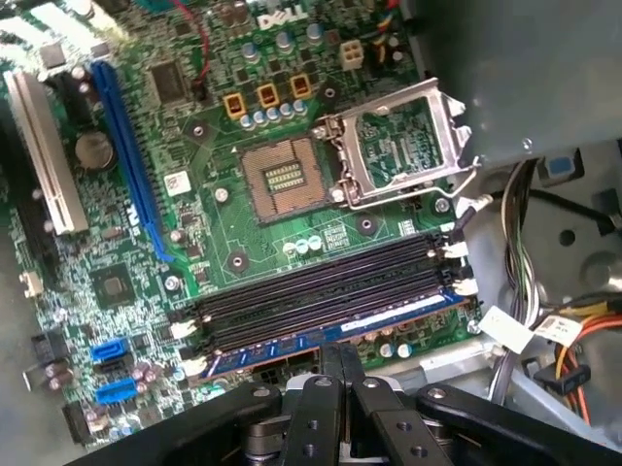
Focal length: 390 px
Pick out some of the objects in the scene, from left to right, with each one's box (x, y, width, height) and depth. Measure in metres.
- green motherboard: [0, 0, 479, 446], 0.207 m
- blue RAM stick: [90, 339, 38, 23], 0.209 m
- blue RAM stick: [91, 61, 83, 201], 0.200 m
- blue RAM stick: [95, 378, 43, 27], 0.214 m
- red wire: [171, 0, 38, 81], 0.205 m
- blue RAM stick: [201, 290, 266, 88], 0.189 m
- black cable bundle: [491, 159, 47, 245], 0.206 m
- orange wire: [567, 316, 55, 109], 0.179 m

